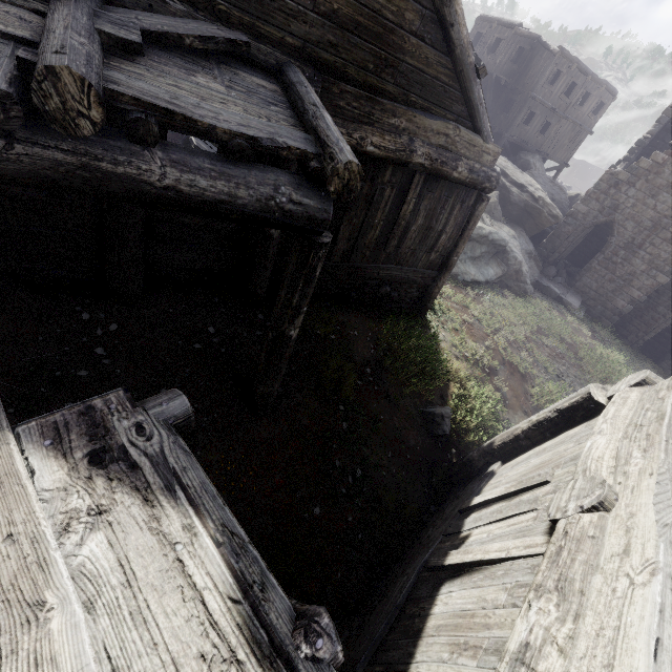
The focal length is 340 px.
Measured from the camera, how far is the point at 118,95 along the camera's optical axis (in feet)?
8.42

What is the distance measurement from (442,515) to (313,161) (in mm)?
5725

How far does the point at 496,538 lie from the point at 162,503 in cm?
344

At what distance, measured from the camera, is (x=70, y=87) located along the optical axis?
231 centimetres

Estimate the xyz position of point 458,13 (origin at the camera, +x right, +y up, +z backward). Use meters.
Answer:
(1.69, 4.45, -4.63)

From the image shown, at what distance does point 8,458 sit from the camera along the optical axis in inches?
58.7

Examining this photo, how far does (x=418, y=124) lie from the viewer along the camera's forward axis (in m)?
5.68

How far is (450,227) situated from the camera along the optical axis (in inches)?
298

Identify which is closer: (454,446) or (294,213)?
(294,213)

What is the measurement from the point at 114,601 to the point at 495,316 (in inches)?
500

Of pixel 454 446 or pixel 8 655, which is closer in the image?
pixel 8 655

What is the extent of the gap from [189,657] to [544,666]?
1.70m

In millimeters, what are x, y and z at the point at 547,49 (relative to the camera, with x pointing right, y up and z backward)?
(15240, 20610, -24203)

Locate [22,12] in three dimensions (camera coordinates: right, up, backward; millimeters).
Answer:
(-2423, 2504, -2598)

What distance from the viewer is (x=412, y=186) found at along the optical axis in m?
6.39

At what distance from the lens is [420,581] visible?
395cm

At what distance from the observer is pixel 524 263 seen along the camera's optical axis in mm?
16703

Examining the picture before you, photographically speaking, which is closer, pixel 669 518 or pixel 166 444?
pixel 166 444

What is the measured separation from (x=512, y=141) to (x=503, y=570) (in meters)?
33.0

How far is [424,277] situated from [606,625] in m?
7.39

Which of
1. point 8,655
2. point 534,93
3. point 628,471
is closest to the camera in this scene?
point 8,655

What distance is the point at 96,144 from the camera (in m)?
2.59

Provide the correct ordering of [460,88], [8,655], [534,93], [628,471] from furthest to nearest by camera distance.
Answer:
[534,93], [460,88], [628,471], [8,655]
